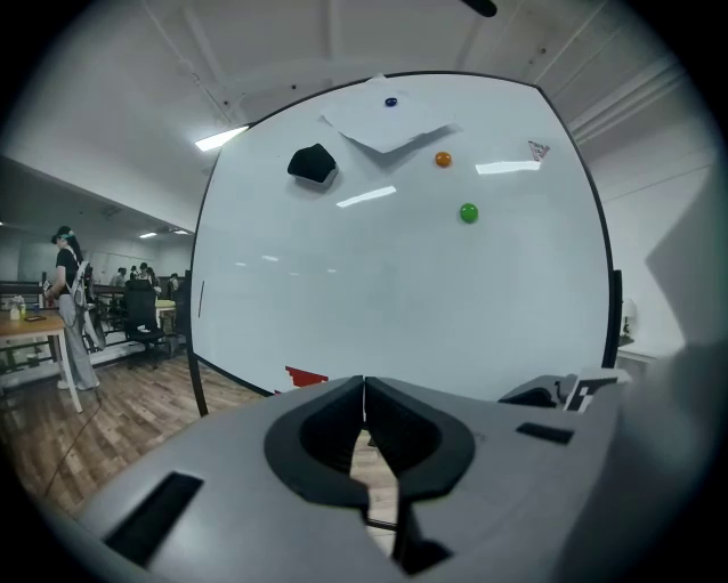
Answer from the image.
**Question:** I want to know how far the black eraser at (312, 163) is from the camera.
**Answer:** Roughly 29.6 centimeters.

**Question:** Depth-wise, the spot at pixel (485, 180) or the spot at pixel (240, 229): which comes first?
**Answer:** The spot at pixel (485, 180) is the nearer one.

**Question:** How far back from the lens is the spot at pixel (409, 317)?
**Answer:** Approximately 27.5 centimeters.

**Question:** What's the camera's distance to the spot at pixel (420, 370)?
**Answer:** I'd say 26.7 centimeters.

